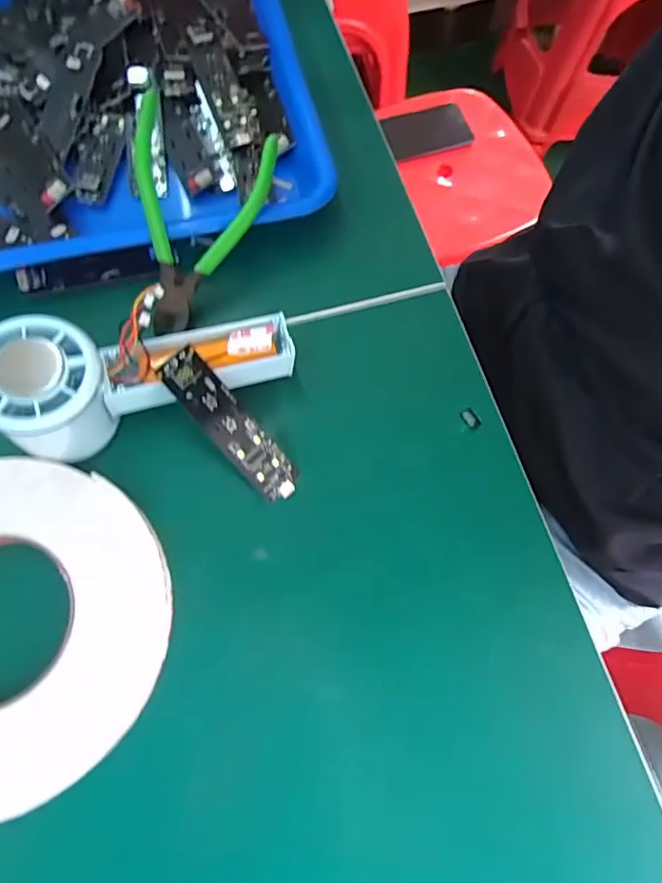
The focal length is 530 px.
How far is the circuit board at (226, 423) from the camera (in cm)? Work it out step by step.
Opposite edges: (169, 358), (290, 496)
Actual size ≈ 9.4 cm
Size in pixels = √((290 - 169)² + (496 - 358)²) = 184 px
Distance = focal length × actual size / size in pixels = 530 × 9.4 / 184 = 27.1 cm
